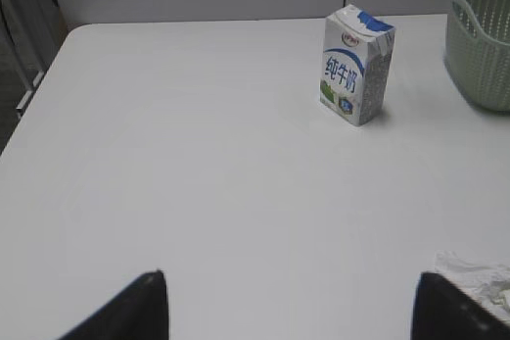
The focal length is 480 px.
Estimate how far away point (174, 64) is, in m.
0.609
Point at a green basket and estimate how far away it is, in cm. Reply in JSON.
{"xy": [505, 57], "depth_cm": 47.2}
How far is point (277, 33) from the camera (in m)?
0.652
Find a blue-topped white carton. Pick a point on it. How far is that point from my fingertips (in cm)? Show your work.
Where the fingertips would meet: at (289, 311), depth ≈ 12.0 cm
Blue-topped white carton: at (359, 40), depth ≈ 45.6 cm
Ahead = object depth - fingertip depth = 45.6 - 12.0 = 33.6 cm
Right of the fingertips ≈ 7.3 cm
Down from the fingertips ≈ -16.5 cm
Total distance = sqrt(ahead^2 + right^2 + down^2) = sqrt(33.6^2 + 7.3^2 + (-16.5)^2) = 38.1 cm
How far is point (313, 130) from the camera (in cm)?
51.8
